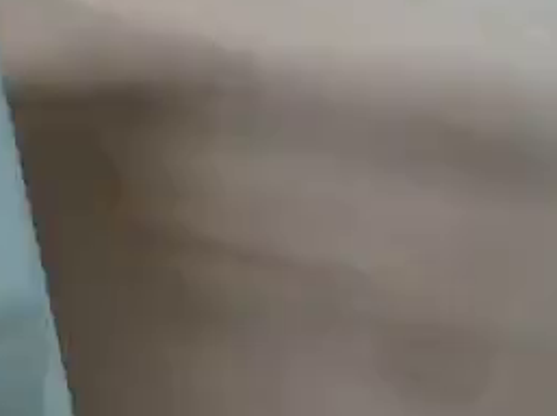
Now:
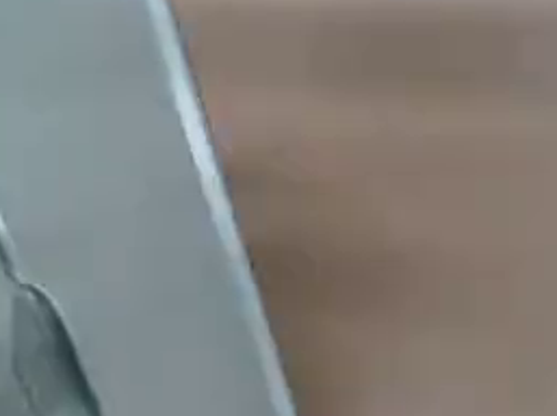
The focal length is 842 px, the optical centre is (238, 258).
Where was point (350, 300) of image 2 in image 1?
[141, 396]
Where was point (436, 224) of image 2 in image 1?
[217, 341]
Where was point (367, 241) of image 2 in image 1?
[158, 347]
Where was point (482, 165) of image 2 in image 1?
[257, 297]
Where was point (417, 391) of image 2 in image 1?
out of view
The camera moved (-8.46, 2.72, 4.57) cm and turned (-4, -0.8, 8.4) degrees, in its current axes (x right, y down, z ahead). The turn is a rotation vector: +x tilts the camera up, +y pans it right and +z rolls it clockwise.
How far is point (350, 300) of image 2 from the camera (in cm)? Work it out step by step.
In image 1: (141, 396)
Lens distortion: small
Corrected for the turn = (141, 396) rotated by (4, 0.8, -8.4) degrees = (170, 348)
Parallax in x = 170 - 350 = -180 px
Pixels from centre = 170 - 238 = -68 px
Depth = (focal length * move right - pixels from centre * move ahead) / parallax = (842 * (-8.46) - (-68) * 4.57) / (-180) = (-7123.32 - (-310.76)) / (-180) = -6812.56 / (-180) = 37.8 cm
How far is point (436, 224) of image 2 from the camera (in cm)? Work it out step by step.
In image 1: (217, 341)
Lens distortion: small
Corrected for the turn = (217, 341) rotated by (4, 0.8, -8.4) degrees = (237, 283)
Parallax in x = 237 - 436 = -199 px
Pixels from centre = 237 - 238 = -1 px
Depth = (focal length * move right - pixels from centre * move ahead) / parallax = (842 * (-8.46) - (-1) * 4.57) / (-199) = (-7123.32 - (-4.57)) / (-199) = -7118.75 / (-199) = 35.8 cm
